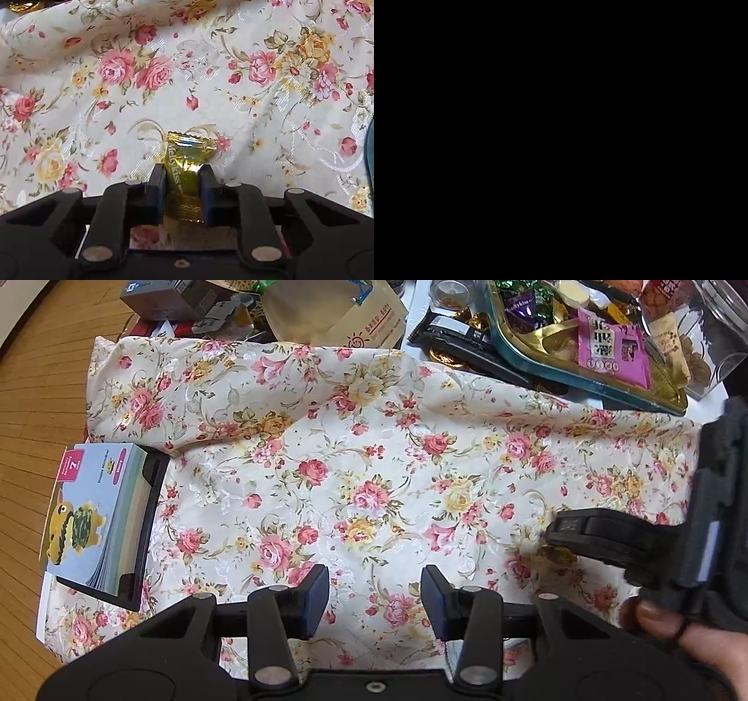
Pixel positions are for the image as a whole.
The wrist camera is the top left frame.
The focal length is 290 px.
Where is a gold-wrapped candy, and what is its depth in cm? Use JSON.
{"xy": [182, 176], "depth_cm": 13.3}
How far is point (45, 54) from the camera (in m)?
0.187
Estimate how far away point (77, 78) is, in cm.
20.5
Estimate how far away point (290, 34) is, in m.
0.196
